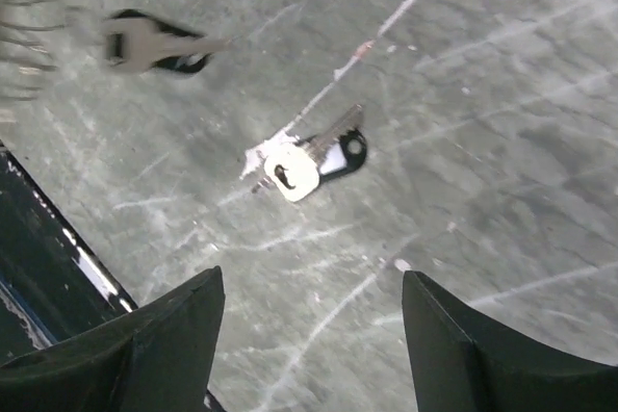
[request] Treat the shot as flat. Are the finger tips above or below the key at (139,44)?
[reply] Below.
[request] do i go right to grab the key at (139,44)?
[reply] No.
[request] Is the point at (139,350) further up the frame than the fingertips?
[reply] No.
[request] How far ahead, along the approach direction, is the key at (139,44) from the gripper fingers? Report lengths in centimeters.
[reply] 13.2
